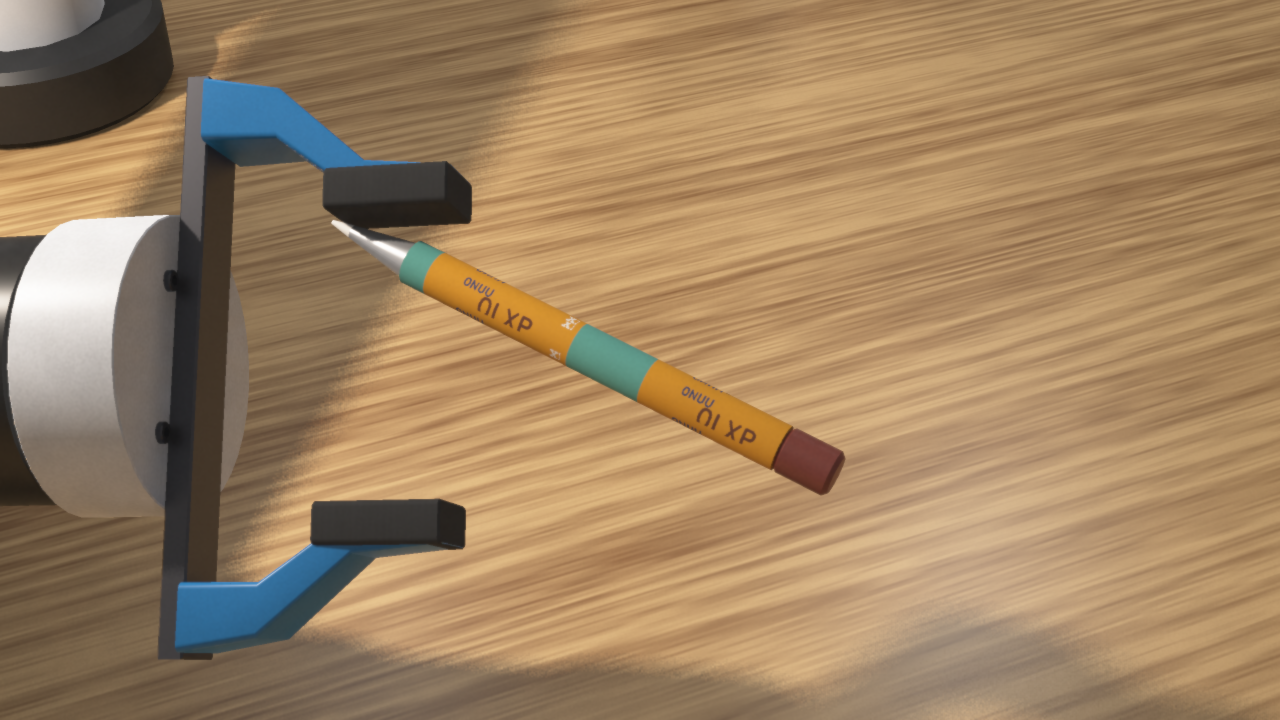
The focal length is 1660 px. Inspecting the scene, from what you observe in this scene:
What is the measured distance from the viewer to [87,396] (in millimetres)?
345

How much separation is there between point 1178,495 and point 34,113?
1.575ft

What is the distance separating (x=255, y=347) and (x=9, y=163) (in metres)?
0.18

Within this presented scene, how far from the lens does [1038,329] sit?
594 millimetres

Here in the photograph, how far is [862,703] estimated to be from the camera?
1.496 ft

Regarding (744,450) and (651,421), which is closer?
(744,450)

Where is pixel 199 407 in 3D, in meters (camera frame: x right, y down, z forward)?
(-0.098, 0.011, 0.369)

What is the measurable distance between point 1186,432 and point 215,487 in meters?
0.33

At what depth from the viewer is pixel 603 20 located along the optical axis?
0.80 meters

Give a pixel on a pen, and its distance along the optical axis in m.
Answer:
(607, 360), 0.353 m

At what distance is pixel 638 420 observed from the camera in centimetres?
55.6

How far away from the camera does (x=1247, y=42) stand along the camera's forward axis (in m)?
0.77

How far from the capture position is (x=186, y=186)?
0.38m

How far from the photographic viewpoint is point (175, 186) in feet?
2.23

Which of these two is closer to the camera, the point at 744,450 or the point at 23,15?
the point at 744,450

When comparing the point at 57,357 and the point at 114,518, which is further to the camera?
the point at 114,518

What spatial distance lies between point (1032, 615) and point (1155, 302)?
0.570ft

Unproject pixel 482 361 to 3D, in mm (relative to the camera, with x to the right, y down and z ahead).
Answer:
(-55, 1, 583)
